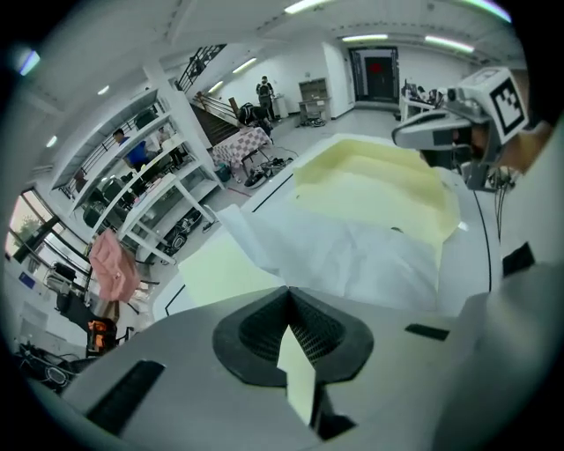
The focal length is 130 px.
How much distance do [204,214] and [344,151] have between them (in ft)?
5.417

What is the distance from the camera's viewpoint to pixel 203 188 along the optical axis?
6.716 ft

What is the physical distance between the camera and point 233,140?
161.6 cm

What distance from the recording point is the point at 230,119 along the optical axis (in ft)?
12.918

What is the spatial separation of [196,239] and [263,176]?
126.5 centimetres

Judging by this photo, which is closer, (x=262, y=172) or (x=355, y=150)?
(x=355, y=150)

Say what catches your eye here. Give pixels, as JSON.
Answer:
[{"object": "paper", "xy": [352, 256]}]

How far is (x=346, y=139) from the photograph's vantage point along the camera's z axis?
32.0cm

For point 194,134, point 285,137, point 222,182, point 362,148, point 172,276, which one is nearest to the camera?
point 362,148

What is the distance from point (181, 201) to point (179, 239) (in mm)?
913

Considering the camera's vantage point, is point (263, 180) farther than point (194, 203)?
Yes

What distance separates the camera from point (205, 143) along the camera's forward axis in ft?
11.156

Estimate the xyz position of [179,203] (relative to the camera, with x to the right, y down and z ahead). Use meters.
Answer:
(-1.916, -0.396, 2.015)

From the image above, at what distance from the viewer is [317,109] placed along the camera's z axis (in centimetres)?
310.1

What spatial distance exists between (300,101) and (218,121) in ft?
10.324

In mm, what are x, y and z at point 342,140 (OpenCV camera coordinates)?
(162, -240, 323)

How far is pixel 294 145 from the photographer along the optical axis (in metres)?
2.586

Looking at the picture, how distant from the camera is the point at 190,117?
2731mm
